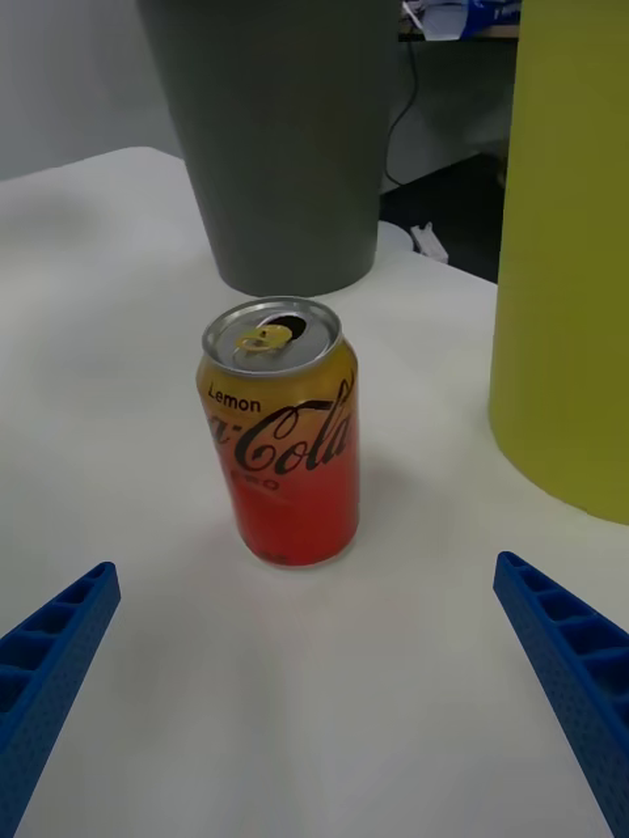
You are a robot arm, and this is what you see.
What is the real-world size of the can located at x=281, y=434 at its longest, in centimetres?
About 12.9 centimetres.

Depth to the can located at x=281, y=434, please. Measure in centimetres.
About 19.3 centimetres.

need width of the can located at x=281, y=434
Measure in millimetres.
About 62 millimetres.

